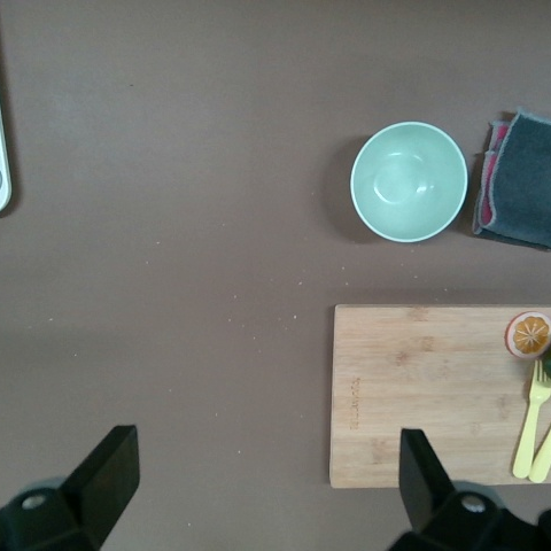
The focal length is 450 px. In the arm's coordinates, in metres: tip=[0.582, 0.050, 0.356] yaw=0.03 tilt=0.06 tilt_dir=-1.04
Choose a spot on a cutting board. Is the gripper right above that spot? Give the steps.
Cutting board: at (433, 370)
Spot straight below the gripper: (280, 276)
Gap right in the picture ≈ 0.181 m
Gap up in the picture ≈ -0.115 m
Picture right, in the arm's axes = (cos(yaw), sin(yaw)) = (cos(0.03), sin(0.03)) = (1.000, 0.030)
Picture up, in the arm's axes = (-sin(yaw), cos(yaw)) = (-0.030, 1.000)
Move = gap right × picture right + gap up × picture up = 0.181 × (1.000, 0.030) + (-0.115) × (-0.030, 1.000) = (0.184, -0.110) m
Target = tip + move = (0.582, 0.050) + (0.184, -0.110) = (0.766, -0.060) m
Length of the move = √(0.184² + (-0.110)²) = 0.214 m
Lined up (within 0.02 m)? 0.214 ≥ 0.02, so no
